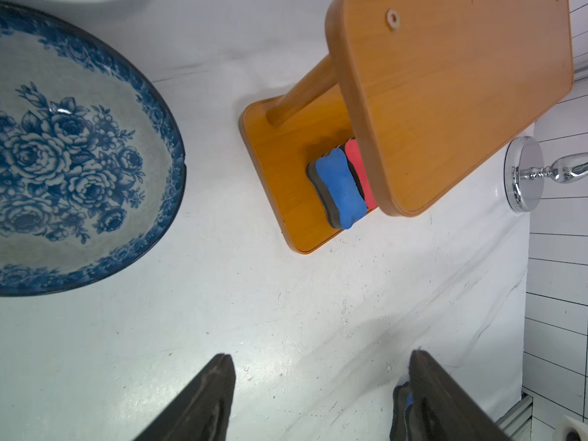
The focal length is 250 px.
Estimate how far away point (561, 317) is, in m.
0.566
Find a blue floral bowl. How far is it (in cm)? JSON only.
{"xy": [68, 150], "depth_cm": 14.9}
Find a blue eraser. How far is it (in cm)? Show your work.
Pixel: (330, 176)
Edge pixels: (322, 156), (353, 224)
Span in pixels = sqrt((353 - 322)^2 + (224 - 156)^2) = 75 px
Real span ≈ 6.8 cm
Distance from the camera = focal length * real span / span in pixels = 250 * 6.8 / 75 = 22.7 cm
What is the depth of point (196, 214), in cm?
19.6
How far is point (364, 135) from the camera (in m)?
0.107
